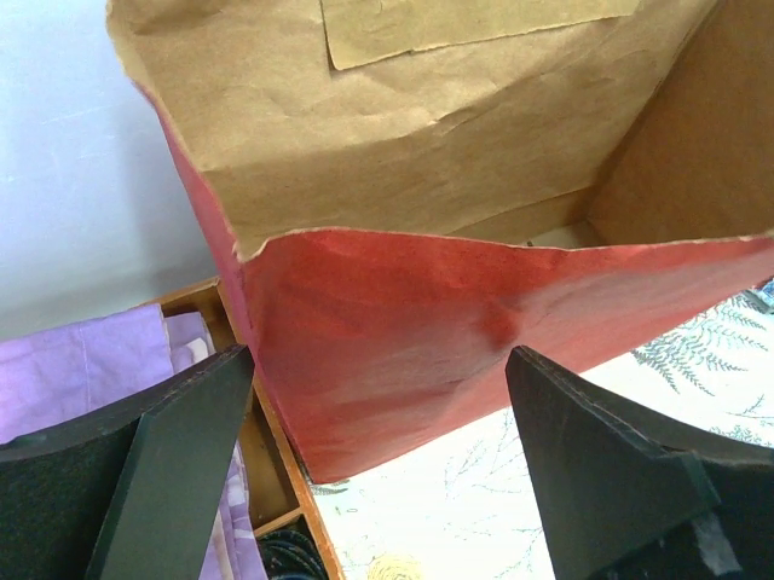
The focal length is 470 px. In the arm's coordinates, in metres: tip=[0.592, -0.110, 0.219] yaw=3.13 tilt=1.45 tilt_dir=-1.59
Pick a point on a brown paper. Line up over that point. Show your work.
Brown paper: pixel (369, 30)
Where the gripper would land: (365, 485)
Gap right in the picture: about -0.007 m
Gap up in the picture: about 0.128 m
Picture right, in the arm's axes = (cos(yaw), sin(yaw)) = (cos(3.13), sin(3.13)) = (-1.000, 0.012)
Picture up, in the arm's axes = (-sin(yaw), cos(yaw)) = (-0.012, -1.000)
Move = gap right * picture right + gap up * picture up = -0.007 * (-1.000, 0.012) + 0.128 * (-0.012, -1.000) = (0.005, -0.128) m
New position = tip + move = (0.592, -0.110) + (0.005, -0.128) = (0.597, -0.238) m
Distance to move = sqrt(0.005^2 + (-0.128)^2) = 0.128 m
Lined up already (within 0.02 m)? 0.128 >= 0.02, so no
